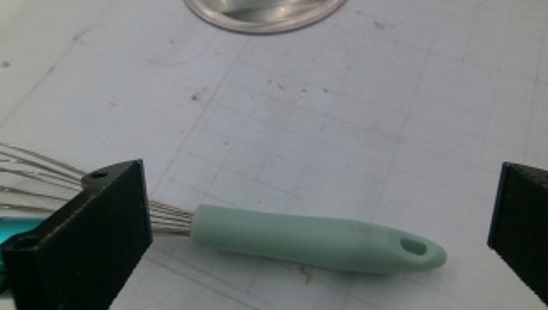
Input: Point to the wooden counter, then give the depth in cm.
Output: No wooden counter in view, so I can't say.
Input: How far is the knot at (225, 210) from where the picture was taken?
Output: I can't spot any knot.
